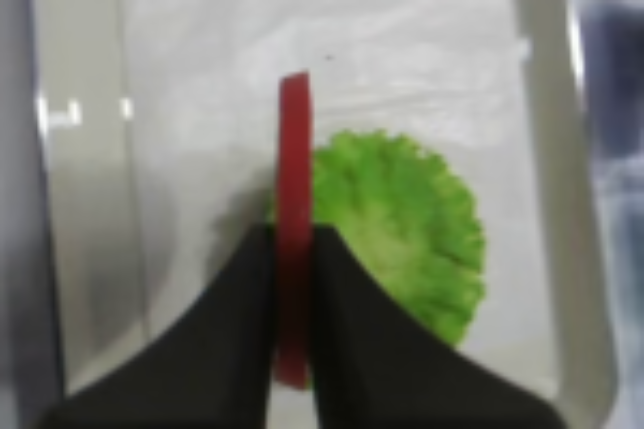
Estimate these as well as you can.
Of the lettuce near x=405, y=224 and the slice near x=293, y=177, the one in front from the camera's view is the slice.
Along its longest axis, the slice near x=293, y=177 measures 6.9 cm.
